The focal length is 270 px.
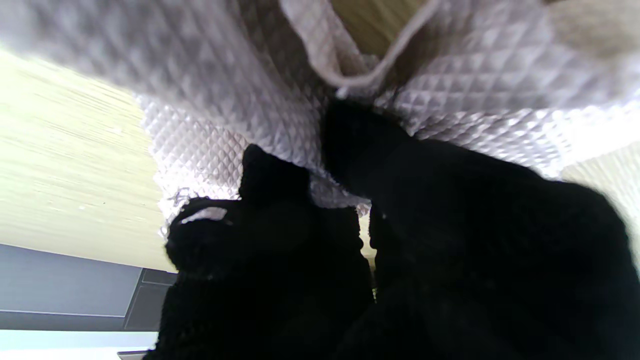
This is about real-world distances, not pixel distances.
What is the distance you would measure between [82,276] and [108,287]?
0.146 feet

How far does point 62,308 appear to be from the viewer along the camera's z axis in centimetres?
43.7

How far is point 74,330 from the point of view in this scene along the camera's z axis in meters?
0.438

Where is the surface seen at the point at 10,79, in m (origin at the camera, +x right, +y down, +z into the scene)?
(-0.111, -0.034, 0.094)

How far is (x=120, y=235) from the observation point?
10.03 inches

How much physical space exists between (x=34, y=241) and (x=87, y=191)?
0.227 meters

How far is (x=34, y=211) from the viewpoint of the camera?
213 mm

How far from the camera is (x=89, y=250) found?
321 mm

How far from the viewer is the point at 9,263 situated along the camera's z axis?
409 mm

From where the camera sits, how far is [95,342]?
1.443ft

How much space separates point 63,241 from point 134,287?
25.7cm

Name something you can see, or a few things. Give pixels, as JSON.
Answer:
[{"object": "cloth", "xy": [240, 100]}]

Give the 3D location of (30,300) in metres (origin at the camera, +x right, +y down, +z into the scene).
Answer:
(-0.459, 0.192, 0.416)

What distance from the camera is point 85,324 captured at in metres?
0.448

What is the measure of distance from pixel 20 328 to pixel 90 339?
9.4cm
